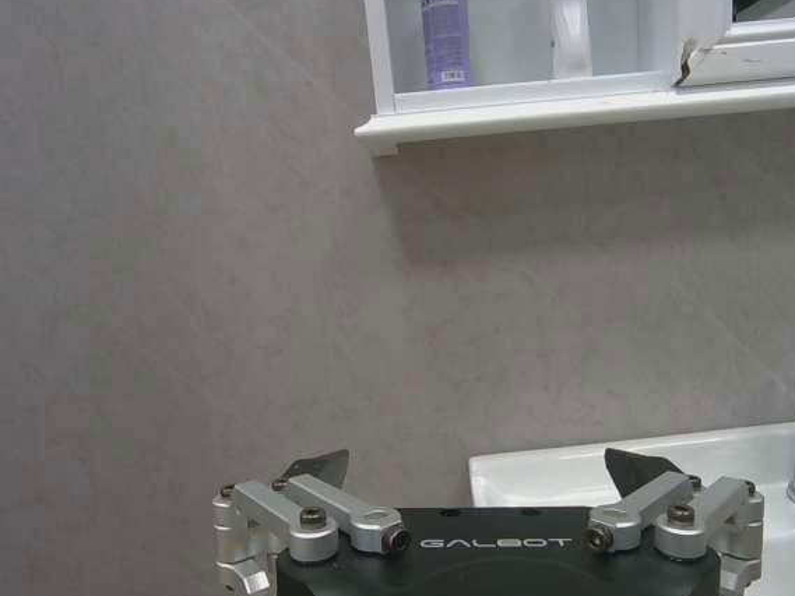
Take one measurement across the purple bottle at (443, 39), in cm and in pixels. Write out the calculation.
Real span: about 4.1 cm
Edge pixels: (426, 41), (469, 37)
Span in pixels = sqrt((469 - 426)^2 + (41 - 37)^2) = 43 px
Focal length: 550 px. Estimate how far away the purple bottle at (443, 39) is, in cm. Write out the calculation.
Distance from the camera = focal length * real span / span in pixels = 550 * 4.1 / 43 = 52.4 cm
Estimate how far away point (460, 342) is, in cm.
65.7
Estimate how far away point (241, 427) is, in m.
0.672
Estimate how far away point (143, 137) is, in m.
0.600
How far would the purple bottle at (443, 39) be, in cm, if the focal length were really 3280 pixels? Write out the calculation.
Distance from the camera = focal length * real span / span in pixels = 3280 * 4.1 / 43 = 312.7 cm
